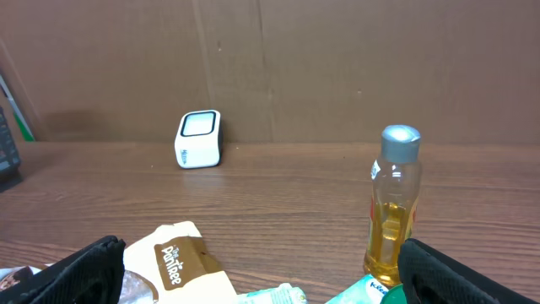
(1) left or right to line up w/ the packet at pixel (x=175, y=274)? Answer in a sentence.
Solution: To grasp the packet at pixel (x=175, y=274), the jaws have to slide left.
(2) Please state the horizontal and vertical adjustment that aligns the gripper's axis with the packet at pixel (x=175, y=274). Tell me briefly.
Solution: Shift 10.3 cm left and 17.9 cm down.
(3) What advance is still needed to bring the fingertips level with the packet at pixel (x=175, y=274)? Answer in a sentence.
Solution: Along where the gripper points, the separation between its tips and the packet at pixel (x=175, y=274) is 14.4 cm.
